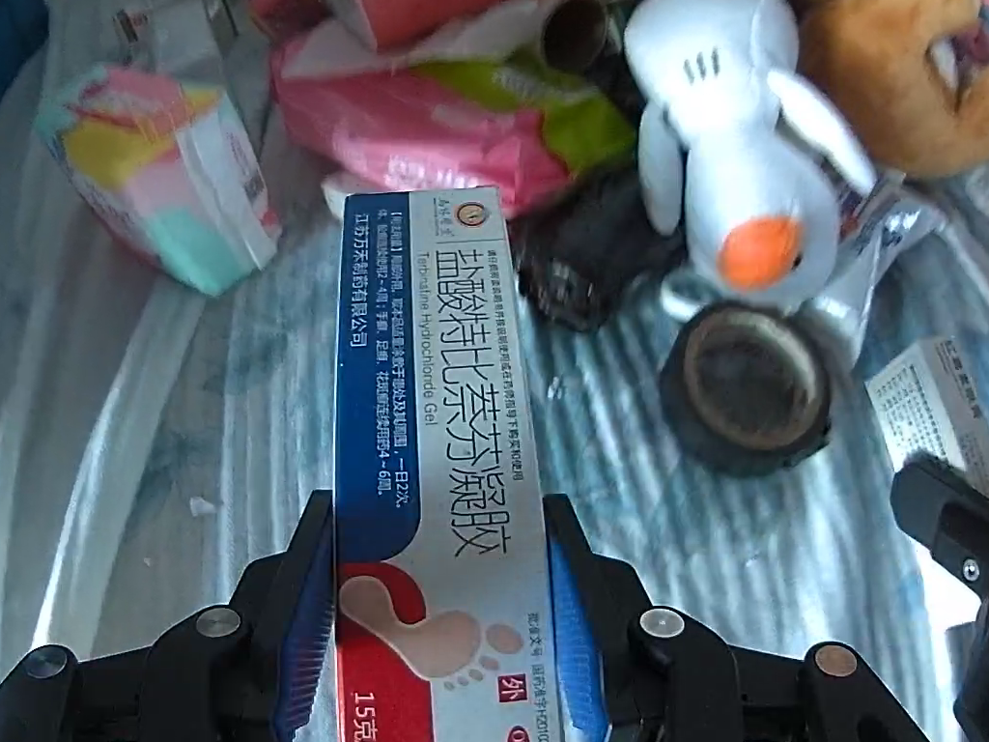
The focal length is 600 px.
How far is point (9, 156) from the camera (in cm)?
28.8
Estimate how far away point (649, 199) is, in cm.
17.6
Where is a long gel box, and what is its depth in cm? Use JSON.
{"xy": [429, 467], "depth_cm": 10.6}
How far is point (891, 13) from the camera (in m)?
0.149
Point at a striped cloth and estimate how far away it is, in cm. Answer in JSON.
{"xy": [66, 467], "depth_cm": 17.8}
